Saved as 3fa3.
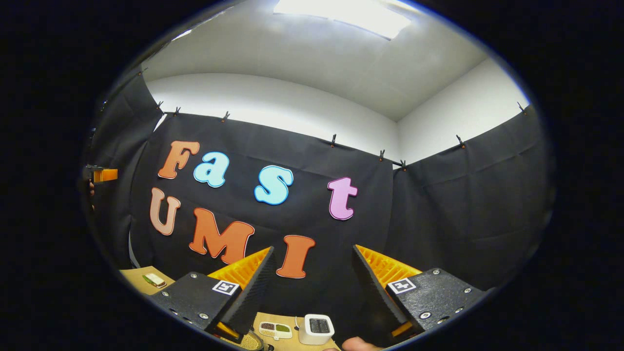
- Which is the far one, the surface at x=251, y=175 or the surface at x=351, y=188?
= surface at x=351, y=188
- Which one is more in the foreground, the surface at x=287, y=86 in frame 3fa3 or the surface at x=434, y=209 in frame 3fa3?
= surface at x=434, y=209 in frame 3fa3
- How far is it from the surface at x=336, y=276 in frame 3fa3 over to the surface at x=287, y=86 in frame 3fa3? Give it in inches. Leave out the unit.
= 89.5
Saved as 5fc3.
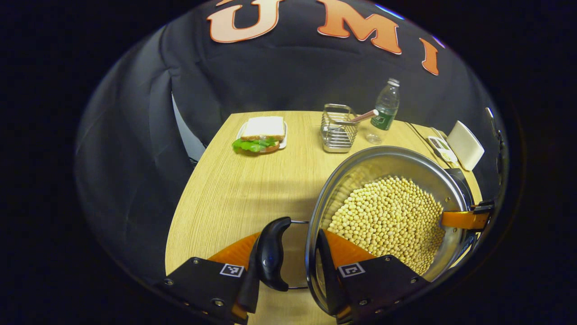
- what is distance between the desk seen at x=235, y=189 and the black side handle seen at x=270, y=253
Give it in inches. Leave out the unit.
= 6.2
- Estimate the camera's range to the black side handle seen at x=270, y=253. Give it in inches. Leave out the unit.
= 3.6
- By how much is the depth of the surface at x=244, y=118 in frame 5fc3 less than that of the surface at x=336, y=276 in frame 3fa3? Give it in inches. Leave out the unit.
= 10.8
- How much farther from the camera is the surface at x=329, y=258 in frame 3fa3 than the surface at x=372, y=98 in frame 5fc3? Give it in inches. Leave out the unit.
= 10.8
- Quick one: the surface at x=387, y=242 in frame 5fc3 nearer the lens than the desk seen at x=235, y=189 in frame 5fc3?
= yep
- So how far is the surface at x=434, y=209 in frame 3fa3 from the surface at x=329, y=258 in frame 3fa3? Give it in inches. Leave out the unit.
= 25.2
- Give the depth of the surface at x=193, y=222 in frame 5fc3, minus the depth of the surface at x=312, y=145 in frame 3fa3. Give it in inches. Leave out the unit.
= -24.8
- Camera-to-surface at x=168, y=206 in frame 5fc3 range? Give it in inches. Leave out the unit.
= 15.7
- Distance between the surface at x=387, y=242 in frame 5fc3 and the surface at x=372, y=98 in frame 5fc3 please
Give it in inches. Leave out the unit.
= 21.2
